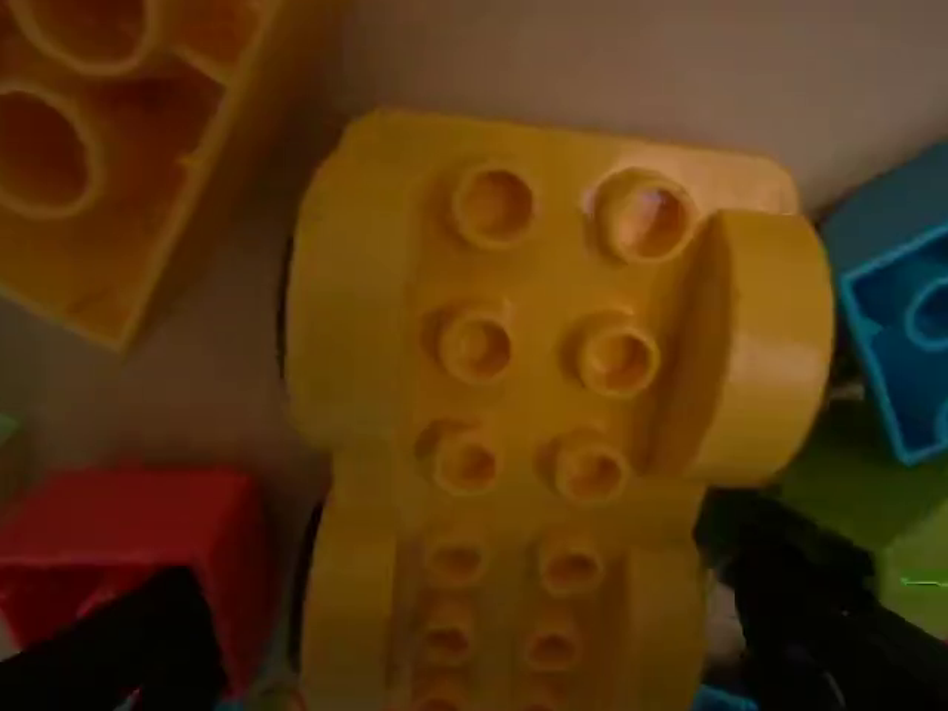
Q1. If this image had been mistakenly mirrored left-to-right, on which side of the red block at (179,541) would the blue block at (892,283) appear, left or right?
A. right
B. left
A1. B

Q2. If the blue block at (892,283) is towed to the left on screen, is it being pulled toward the red block at (179,541)?
A. yes
B. no
A2. A

Q3. Which is nearer to bumping into the bottom border of the picture: the red block at (179,541) or the upturned yellow brick at (150,134)?
A. the red block
B. the upturned yellow brick
A3. A

Q4. If the upturned yellow brick at (150,134) were pushed a little toward the right edge of the frame, would it get farther from the centre?
A. no
B. yes
A4. A

